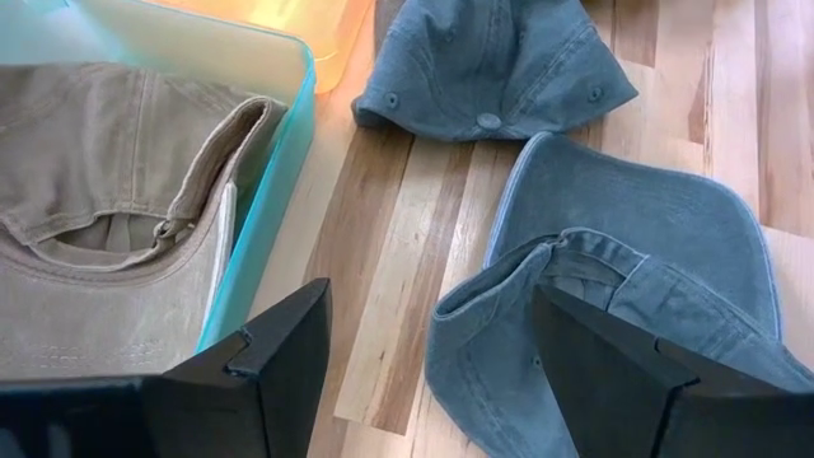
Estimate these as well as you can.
What left-right and up-down translation of the end effector aligns it with the teal bin at pixel (140,33), leaving depth alone in centimeters? No need to be exact.
left 19, up 9

Horizontally speaking, is the blue-grey hat at pixel (631,234) right of the tool tip?
yes

How far is the teal bin at pixel (140,33) beyond where the jaws currently end, along the gripper axis in centimeters? No need to be exact. Digits only.
20

